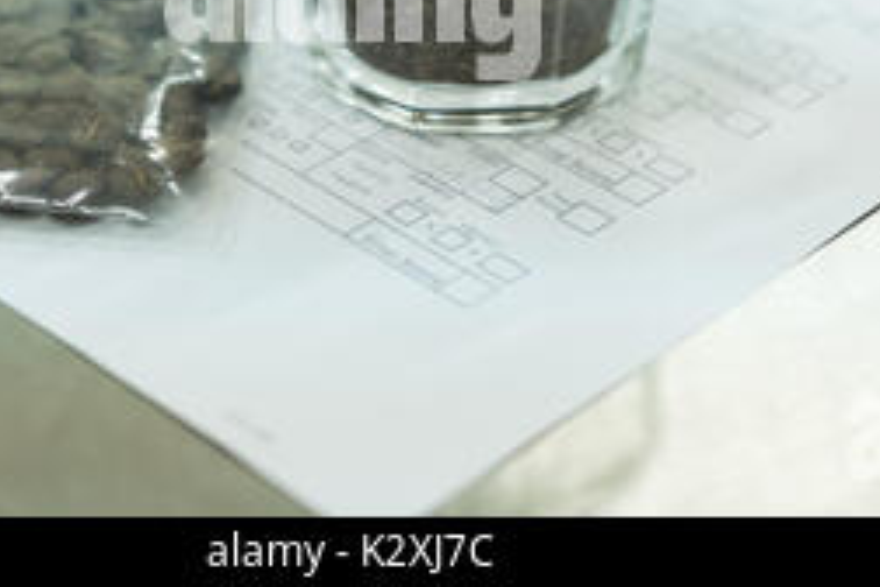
Distance of the thick glass base from the lens? I need it in m.
=> 0.494 m.
